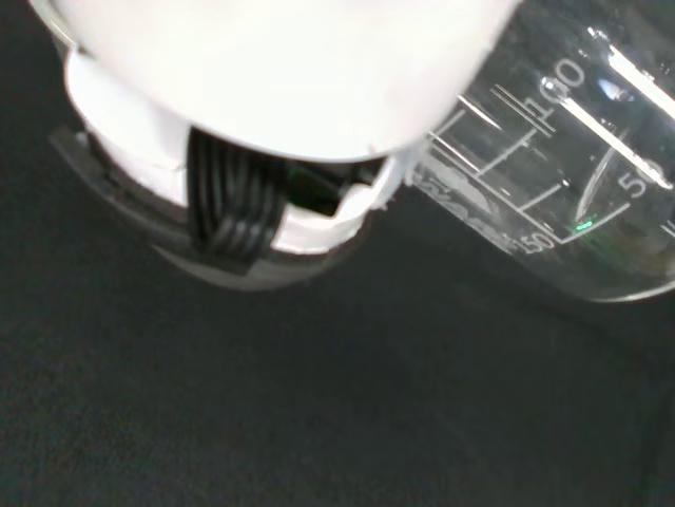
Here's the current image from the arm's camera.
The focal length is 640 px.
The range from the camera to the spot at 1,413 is twenty-two centimetres.
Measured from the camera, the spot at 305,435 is twenty-five centimetres away.
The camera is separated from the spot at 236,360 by twenty-four centimetres.
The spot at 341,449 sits twenty-five centimetres from the camera.
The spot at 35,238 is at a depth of twenty-two centimetres.
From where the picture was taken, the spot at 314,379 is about twenty-five centimetres away.
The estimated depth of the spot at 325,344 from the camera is twenty-five centimetres.
